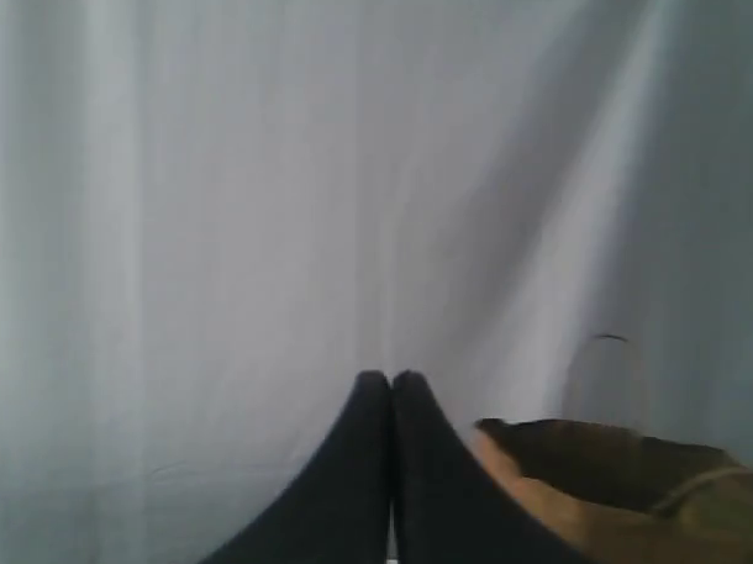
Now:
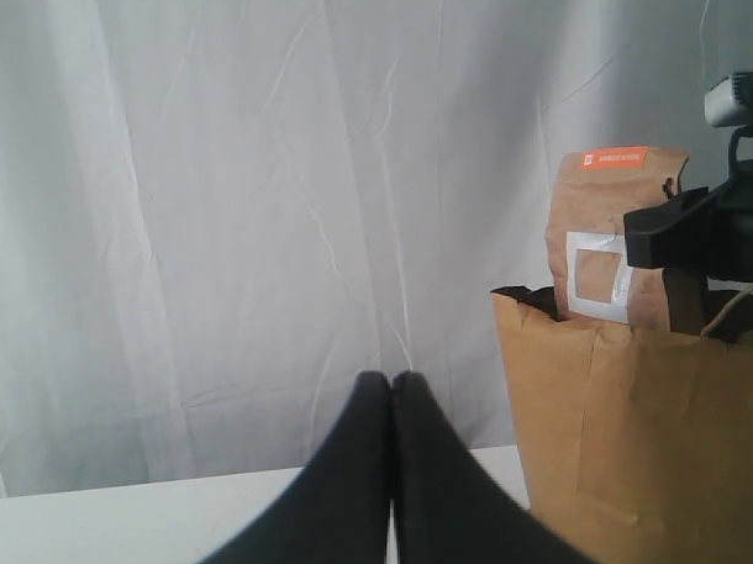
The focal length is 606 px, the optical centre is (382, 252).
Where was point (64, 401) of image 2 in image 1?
[26, 461]
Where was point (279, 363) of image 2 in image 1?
[252, 442]
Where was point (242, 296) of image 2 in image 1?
[222, 371]
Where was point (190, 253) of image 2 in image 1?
[175, 323]
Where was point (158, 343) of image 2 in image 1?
[130, 411]
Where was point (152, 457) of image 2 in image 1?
[109, 527]
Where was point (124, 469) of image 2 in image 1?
[78, 537]
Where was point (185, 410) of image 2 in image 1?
[149, 482]
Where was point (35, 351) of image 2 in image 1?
[2, 407]
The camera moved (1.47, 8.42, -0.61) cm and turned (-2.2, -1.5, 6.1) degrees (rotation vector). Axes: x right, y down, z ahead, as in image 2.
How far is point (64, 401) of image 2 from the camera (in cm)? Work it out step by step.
Same point in image 1: (26, 461)
Lens distortion: small
Without the rotation = (26, 461) rotated by (2.2, 1.5, -6.1) degrees = (74, 467)
Shift in y = 467 − 401 = 66 px
Pixels from centre = 467 − 252 = 215 px
Depth = (focal length × move down − pixels from centre × move ahead) / shift = (606 × 8.42 − 215 × (-0.61)) / 66 = (5102.52 − (-131.15)) / 66 = 5233.67 / 66 = 79.3 cm
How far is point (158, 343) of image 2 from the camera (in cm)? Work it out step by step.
Same point in image 1: (130, 411)
Lens distortion: small
Without the rotation = (130, 411) rotated by (2.2, 1.5, -6.1) degrees = (167, 409)
Shift in y = 409 − 343 = 66 px
Pixels from centre = 409 − 252 = 157 px
Depth = (focal length × move down − pixels from centre × move ahead) / shift = (606 × 8.42 − 157 × (-0.61)) / 66 = (5102.52 − (-95.77)) / 66 = 5198.29 / 66 = 78.8 cm
